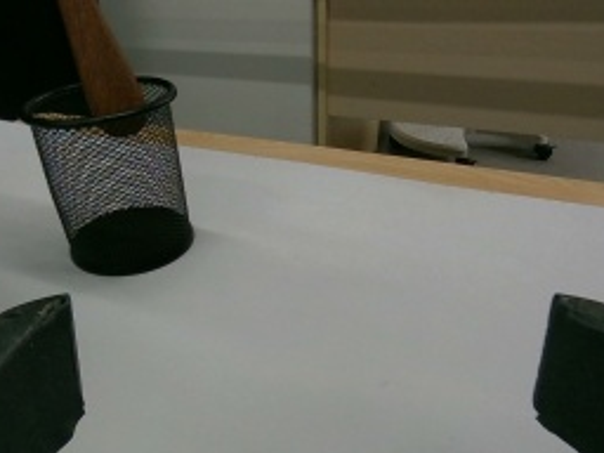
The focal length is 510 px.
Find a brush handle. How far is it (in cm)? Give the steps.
Location: (100, 57)
Endpoints: (77, 61), (119, 47)
Size in pixels = sqrt((119 - 77)^2 + (61 - 47)^2) = 44 px
Real size: about 2.6 cm
Distance from the camera = focal length * real size / size in pixels = 510 * 2.6 / 44 = 30.1 cm
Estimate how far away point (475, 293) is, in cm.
28.4
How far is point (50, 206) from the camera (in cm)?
40.7
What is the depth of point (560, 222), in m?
0.34
